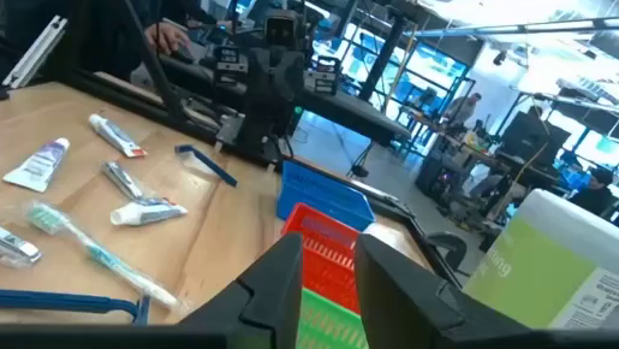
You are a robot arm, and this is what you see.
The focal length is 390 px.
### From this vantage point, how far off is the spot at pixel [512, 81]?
Approximately 4.74 m

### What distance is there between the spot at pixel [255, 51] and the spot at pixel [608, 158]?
Approximately 5.19 m

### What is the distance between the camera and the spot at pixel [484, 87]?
Approximately 4.89 m

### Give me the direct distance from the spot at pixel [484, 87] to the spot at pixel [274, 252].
Approximately 5.38 m

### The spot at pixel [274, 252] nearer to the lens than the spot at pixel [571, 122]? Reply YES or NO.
YES

